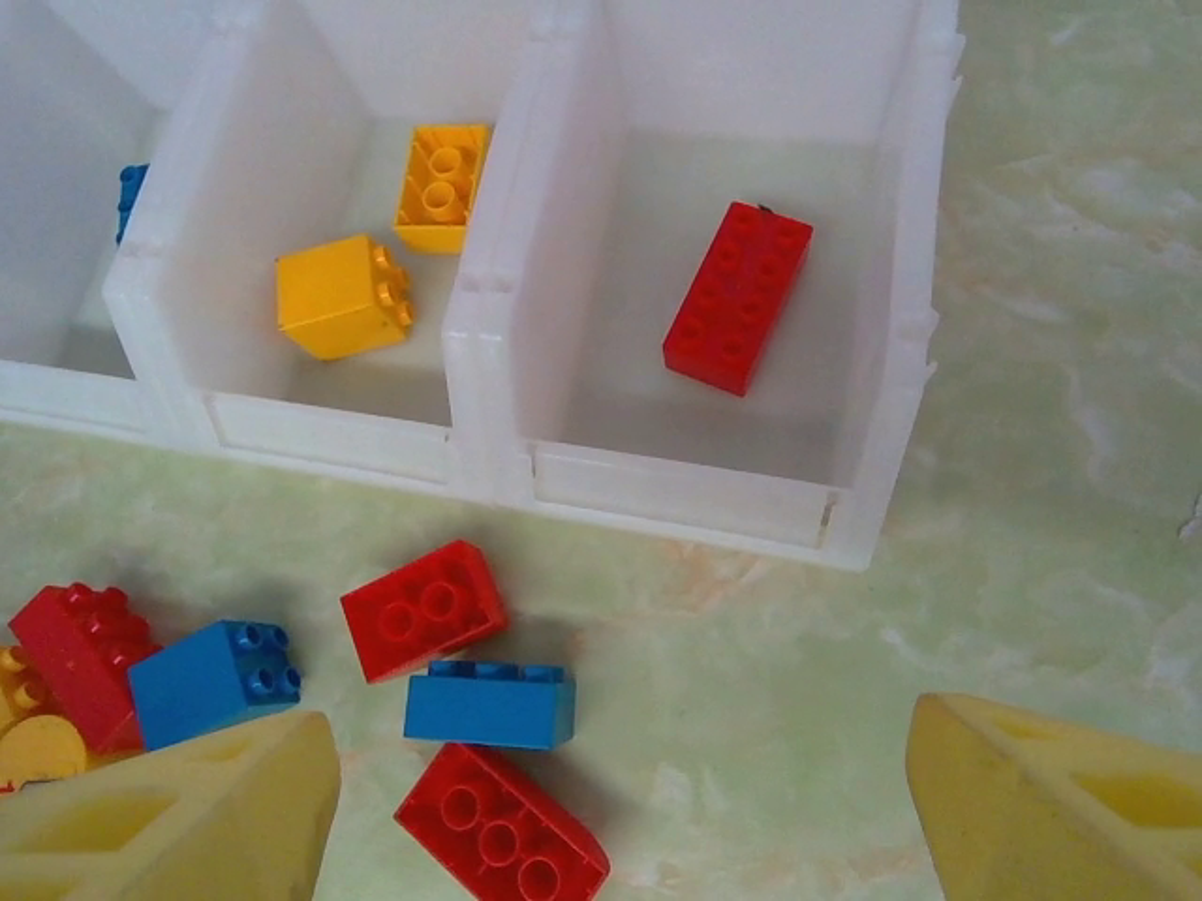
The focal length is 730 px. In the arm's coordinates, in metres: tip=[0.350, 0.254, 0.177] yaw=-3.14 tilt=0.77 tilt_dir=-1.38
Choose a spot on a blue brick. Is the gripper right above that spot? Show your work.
Blue brick: at (502, 704)
Where the gripper would land: (708, 710)
Error right in the picture ≈ -0.061 m
Error up in the picture ≈ 0.003 m
Picture right, in the arm's axes = (cos(yaw), sin(yaw)) = (cos(-3.14), sin(-3.14)) = (-1.000, -0.002)
Picture up, in the arm's axes = (-sin(yaw), cos(yaw)) = (0.002, -1.000)
Move = error right · picture right + error up · picture up = -0.061 · (-1.000, -0.002) + 0.003 · (0.002, -1.000) = (0.061, -0.003) m
Target = tip + move = (0.350, 0.254) + (0.061, -0.003) = (0.411, 0.251) m
Distance to move = √(0.061² + (-0.003)²) = 0.061 m
Lined up (within 0.02 m)? 0.061 ≥ 0.02, so no
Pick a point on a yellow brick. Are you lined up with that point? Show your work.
Yellow brick: at (340, 291)
Where the gripper would land: (708, 710)
Error right in the picture ≈ -0.124 m
Error up in the picture ≈ 0.150 m
Picture right, in the arm's axes = (cos(yaw), sin(yaw)) = (cos(-3.14), sin(-3.14)) = (-1.000, -0.002)
Picture up, in the arm's axes = (-sin(yaw), cos(yaw)) = (0.002, -1.000)
Move = error right · picture right + error up · picture up = -0.124 · (-1.000, -0.002) + 0.150 · (0.002, -1.000) = (0.124, -0.150) m
Target = tip + move = (0.350, 0.254) + (0.124, -0.150) = (0.474, 0.104) m
Distance to move = √(0.124² + (-0.150)²) = 0.195 m
Lined up (within 0.02 m)? 0.195 ≥ 0.02, so no
